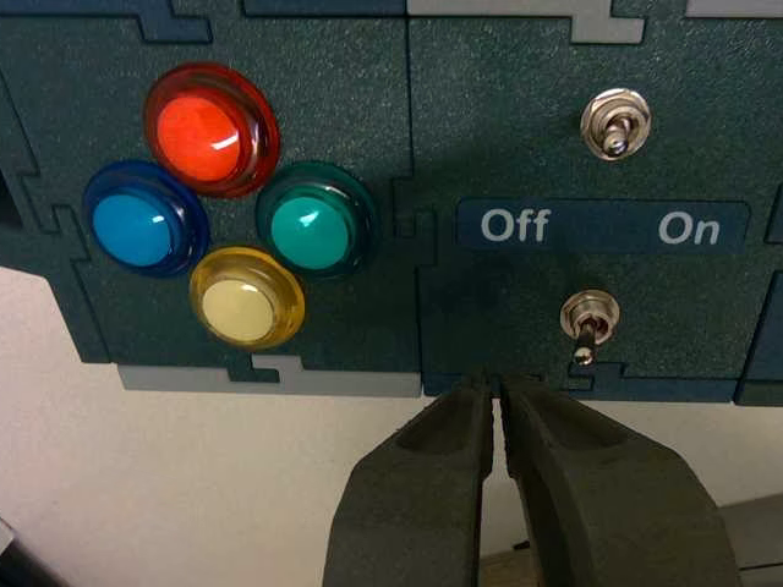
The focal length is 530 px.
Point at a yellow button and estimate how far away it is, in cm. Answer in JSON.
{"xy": [239, 310], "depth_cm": 14.8}
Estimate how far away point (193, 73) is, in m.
0.123
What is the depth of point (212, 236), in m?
0.146
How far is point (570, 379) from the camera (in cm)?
16.5
